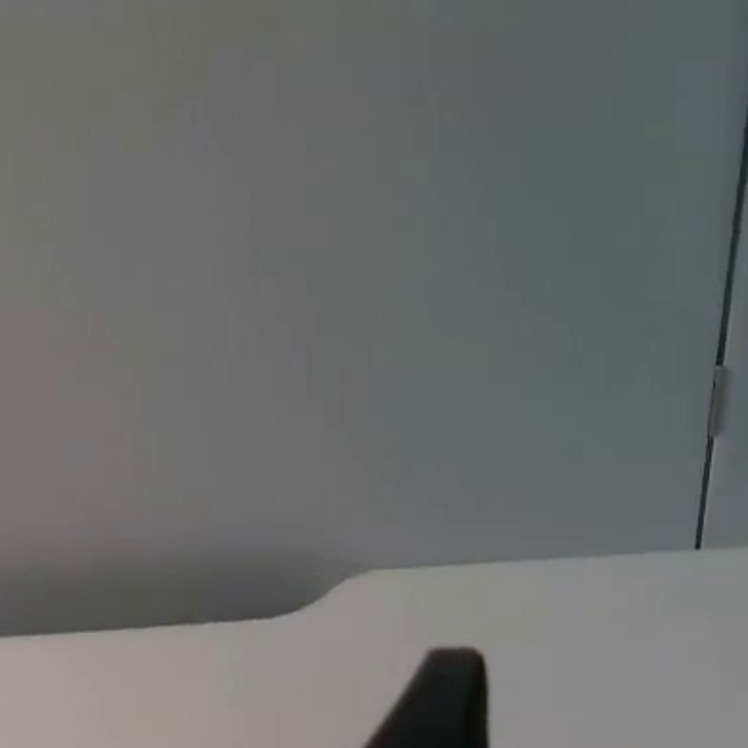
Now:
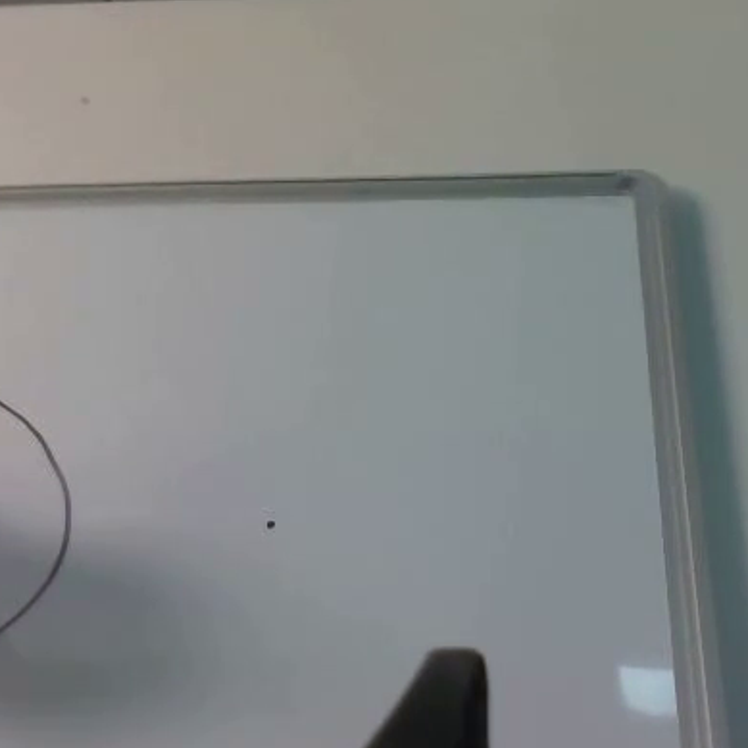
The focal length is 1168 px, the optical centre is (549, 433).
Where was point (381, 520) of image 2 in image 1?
out of view
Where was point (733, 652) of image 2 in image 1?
out of view
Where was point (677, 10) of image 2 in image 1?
[614, 641]
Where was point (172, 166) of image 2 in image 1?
out of view
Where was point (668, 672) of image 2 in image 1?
out of view
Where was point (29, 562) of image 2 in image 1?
out of view
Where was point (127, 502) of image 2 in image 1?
out of view
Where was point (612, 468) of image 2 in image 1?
out of view
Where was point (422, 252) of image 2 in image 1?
out of view
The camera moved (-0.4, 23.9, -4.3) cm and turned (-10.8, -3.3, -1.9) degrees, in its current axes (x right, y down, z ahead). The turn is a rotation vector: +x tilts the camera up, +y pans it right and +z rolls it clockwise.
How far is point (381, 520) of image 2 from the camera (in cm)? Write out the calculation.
Match in image 1: out of view, so can't triangulate
Depth ≈ 44.2 cm
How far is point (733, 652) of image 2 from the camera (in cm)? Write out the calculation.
Match in image 1: out of view, so can't triangulate
Depth ≈ 40.8 cm
